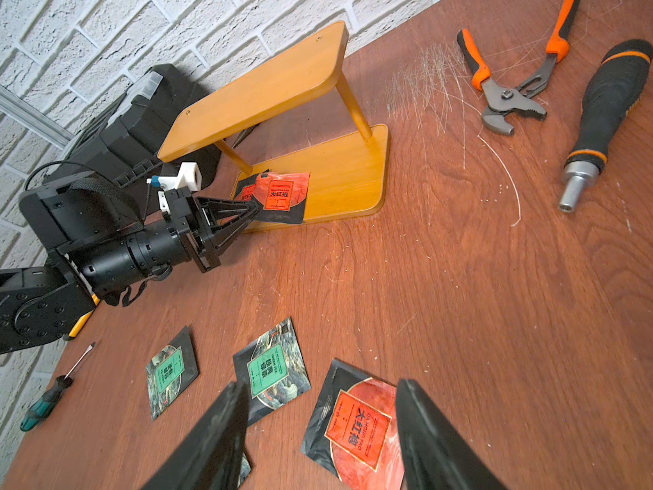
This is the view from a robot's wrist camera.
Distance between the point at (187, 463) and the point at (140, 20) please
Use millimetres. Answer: Around 734 millimetres, point to point.
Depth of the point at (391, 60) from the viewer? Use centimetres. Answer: Depth: 47.1 centimetres.
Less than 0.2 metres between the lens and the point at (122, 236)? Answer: no
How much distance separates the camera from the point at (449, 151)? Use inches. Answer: Around 12.8 inches.
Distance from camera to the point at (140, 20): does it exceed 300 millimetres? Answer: yes
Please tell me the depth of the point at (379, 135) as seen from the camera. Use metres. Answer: The camera is 0.384 metres from the point at (379, 135).
